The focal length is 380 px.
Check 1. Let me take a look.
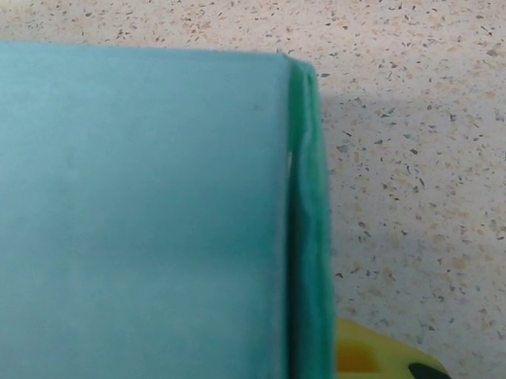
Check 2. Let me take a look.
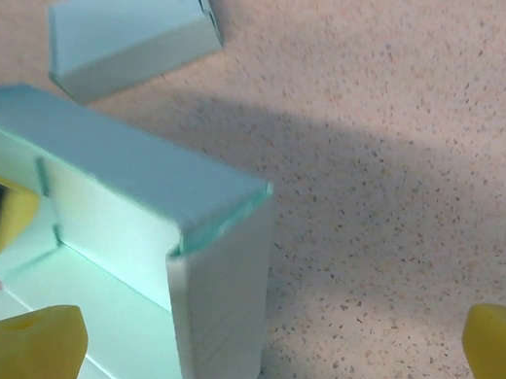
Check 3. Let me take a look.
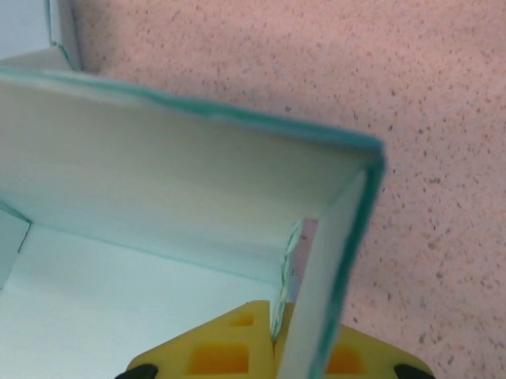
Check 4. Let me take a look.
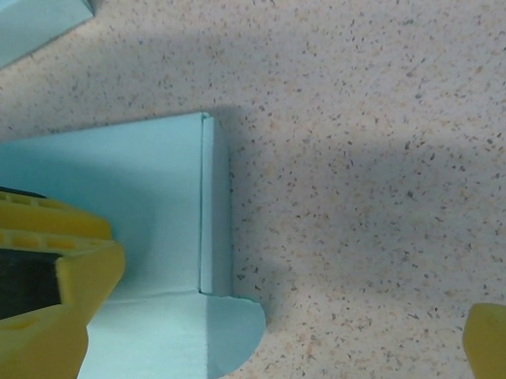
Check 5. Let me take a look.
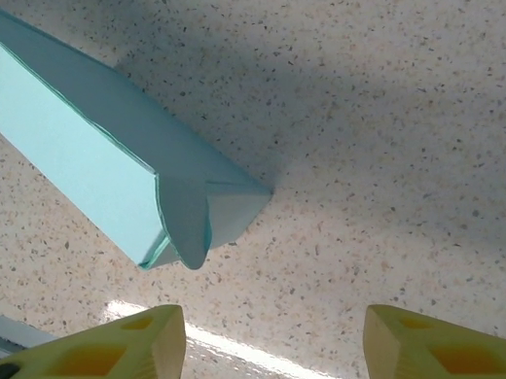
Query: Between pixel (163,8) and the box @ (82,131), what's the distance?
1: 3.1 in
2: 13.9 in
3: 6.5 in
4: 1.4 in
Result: 3: 6.5 in
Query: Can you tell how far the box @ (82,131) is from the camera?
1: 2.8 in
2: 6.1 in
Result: 2: 6.1 in
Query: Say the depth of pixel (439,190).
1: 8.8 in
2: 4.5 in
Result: 1: 8.8 in
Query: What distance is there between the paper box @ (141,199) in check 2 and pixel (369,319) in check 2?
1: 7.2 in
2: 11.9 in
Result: 1: 7.2 in
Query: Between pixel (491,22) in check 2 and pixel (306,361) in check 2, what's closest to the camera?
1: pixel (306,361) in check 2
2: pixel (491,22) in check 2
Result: 1: pixel (306,361) in check 2
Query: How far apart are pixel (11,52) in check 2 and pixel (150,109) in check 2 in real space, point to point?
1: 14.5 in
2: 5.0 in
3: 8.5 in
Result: 3: 8.5 in
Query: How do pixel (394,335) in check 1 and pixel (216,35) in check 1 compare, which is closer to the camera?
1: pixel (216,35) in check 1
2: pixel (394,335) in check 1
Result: 2: pixel (394,335) in check 1
